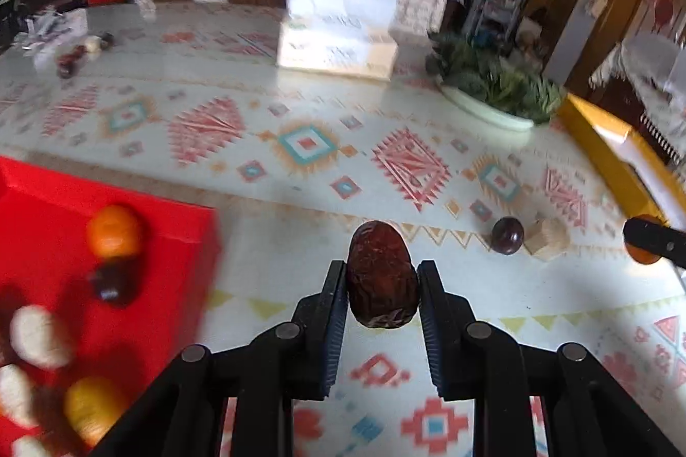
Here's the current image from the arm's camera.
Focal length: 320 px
Leave the leftmost of the two items and take the other. Which one gets taken, the dark fruit near [508, 231] or the wrinkly brown date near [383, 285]?
A) the dark fruit B) the wrinkly brown date
=> A) the dark fruit
To move the view from the wrinkly brown date over to the dark fruit near [508, 231], should the frame pan left or right?
A) left B) right
=> B) right
With a depth crop keeping only points farther than some threshold, which of the dark fruit near [508, 231] or the wrinkly brown date could be kept while the other is removed?
A) the wrinkly brown date B) the dark fruit
=> B) the dark fruit
Would it be incorrect to say the wrinkly brown date sits farther from the lens than the dark fruit near [508, 231]?
A) no B) yes
=> B) yes
